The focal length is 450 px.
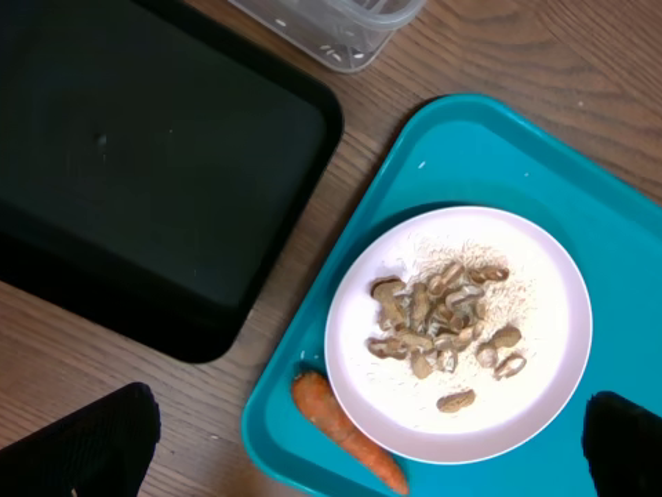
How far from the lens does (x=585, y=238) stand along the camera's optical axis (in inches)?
11.99

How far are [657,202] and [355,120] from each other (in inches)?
8.91

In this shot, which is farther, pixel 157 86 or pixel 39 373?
pixel 39 373

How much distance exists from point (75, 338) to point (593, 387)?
0.38 m

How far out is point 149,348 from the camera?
0.32m

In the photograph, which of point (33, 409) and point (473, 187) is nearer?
point (473, 187)

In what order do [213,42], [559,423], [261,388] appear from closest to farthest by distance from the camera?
[213,42], [261,388], [559,423]

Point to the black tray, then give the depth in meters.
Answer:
(94,152), 0.296 meters

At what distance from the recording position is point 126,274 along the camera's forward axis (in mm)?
310

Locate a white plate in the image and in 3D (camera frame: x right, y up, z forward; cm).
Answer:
(454,332), at (8.0, -5.4, 28.3)

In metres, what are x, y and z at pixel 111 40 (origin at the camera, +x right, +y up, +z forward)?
(-0.133, 0.126, 0.284)

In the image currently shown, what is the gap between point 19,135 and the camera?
296 millimetres

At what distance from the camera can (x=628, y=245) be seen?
0.30 meters

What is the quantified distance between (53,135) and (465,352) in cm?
30.1

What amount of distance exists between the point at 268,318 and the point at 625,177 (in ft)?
0.89

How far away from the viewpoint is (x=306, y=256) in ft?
1.02

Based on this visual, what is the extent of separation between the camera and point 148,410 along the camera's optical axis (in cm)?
9.6

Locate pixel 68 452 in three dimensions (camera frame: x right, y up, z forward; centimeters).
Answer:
(-4.0, -3.1, 7.2)

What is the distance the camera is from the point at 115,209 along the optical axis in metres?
0.30

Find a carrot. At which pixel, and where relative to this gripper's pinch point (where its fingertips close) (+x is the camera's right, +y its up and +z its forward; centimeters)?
(349,435), offset (0.5, -9.4, 21.1)
